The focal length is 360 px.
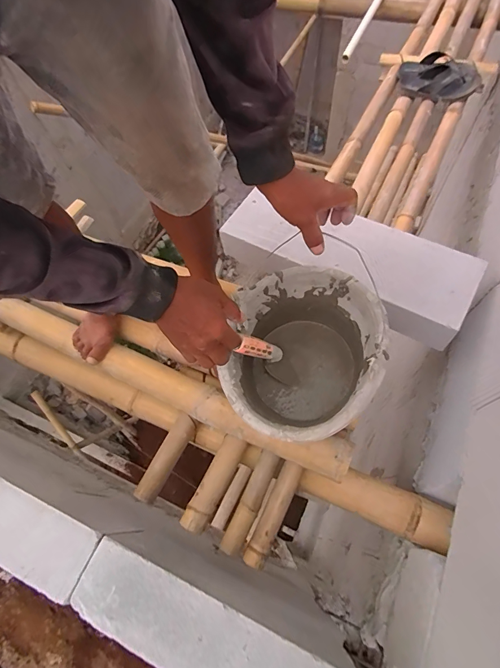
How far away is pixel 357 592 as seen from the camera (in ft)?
3.419

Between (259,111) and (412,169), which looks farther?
(412,169)

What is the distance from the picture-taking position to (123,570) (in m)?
0.529

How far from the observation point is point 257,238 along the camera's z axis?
2.987ft

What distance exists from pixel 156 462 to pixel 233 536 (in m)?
0.229

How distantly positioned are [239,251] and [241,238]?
0.177ft

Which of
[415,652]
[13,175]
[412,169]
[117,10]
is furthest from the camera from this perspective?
[412,169]

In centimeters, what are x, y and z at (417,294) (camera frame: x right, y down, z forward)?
(37.2, -8.7, 80.9)

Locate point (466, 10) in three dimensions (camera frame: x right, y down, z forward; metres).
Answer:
(0.935, -1.392, 1.571)

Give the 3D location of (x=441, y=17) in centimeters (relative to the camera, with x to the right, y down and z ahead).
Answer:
(78.3, -129.7, 149.6)

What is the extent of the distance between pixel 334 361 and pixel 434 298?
0.276 meters

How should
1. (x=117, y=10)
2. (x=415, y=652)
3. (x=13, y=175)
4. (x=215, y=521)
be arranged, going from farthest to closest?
(x=215, y=521), (x=415, y=652), (x=13, y=175), (x=117, y=10)

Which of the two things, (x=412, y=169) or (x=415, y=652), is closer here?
(x=415, y=652)

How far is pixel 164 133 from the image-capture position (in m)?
0.426

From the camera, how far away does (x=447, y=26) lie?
1525 millimetres

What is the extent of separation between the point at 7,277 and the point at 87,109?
25.1 centimetres

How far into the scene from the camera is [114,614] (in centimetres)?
50.8

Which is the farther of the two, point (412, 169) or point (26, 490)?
point (412, 169)

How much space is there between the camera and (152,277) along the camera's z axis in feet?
1.285

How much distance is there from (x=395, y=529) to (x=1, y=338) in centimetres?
106.7

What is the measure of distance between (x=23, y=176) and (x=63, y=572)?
0.571 metres

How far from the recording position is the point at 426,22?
1528mm

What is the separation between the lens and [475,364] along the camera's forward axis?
77.4cm
